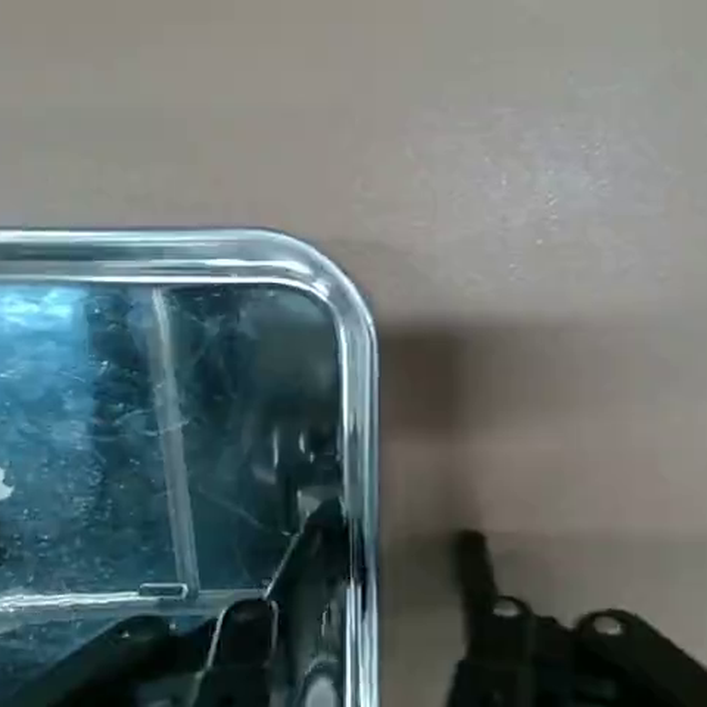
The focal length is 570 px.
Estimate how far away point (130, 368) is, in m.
0.139
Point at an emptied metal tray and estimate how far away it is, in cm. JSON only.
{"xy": [173, 389], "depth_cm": 14.0}
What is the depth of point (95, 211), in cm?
14.7
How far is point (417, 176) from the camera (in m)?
0.141
